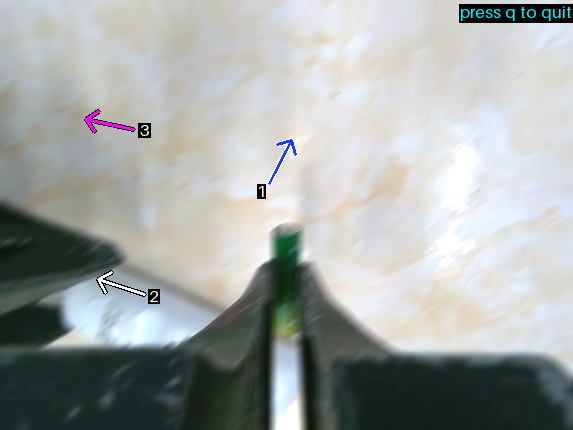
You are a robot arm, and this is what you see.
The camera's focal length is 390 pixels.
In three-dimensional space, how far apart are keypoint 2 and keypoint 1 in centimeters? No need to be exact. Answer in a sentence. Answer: The real-world distance between keypoint 2 and keypoint 1 is approximately 13 centimeters.
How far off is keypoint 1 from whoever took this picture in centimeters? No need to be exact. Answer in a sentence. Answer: The z-distance from the camera to keypoint 1 is 20 centimeters.
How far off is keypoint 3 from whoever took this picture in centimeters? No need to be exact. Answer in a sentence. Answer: Keypoint 3 appears at a camera distance of 21 centimeters.
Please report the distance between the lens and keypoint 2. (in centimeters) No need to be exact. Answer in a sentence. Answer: Keypoint 2 appears at a camera distance of 22 centimeters.
